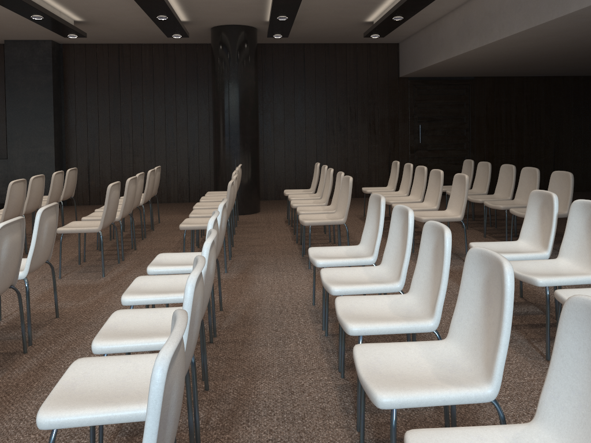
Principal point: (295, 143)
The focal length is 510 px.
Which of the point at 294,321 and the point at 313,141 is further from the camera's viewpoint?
the point at 313,141

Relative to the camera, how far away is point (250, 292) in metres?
4.36

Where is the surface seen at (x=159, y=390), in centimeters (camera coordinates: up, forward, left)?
(-54, 110, 30)

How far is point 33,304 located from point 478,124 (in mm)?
8902

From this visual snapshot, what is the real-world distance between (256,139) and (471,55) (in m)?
3.67

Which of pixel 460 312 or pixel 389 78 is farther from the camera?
pixel 389 78

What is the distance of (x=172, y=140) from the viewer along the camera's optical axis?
32.8ft

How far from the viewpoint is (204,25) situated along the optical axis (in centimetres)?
832

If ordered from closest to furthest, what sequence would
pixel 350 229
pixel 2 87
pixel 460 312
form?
pixel 460 312 → pixel 350 229 → pixel 2 87

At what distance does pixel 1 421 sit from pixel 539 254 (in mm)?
3435

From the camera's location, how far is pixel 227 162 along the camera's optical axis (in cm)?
839

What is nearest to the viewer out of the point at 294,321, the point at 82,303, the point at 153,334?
the point at 153,334

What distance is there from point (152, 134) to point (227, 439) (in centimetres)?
825

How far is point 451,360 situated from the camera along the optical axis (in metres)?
2.02

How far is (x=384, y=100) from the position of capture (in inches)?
408

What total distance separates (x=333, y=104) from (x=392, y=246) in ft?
23.4

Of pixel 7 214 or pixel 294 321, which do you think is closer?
pixel 294 321

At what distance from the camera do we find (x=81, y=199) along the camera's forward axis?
9.89 m

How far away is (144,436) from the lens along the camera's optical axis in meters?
1.08

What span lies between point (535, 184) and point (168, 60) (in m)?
6.99

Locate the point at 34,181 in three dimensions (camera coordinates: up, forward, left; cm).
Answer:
(-46, 610, 315)

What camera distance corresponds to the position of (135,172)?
9.96 meters

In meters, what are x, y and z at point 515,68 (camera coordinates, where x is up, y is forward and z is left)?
(1.36, 9.16, -3.98)
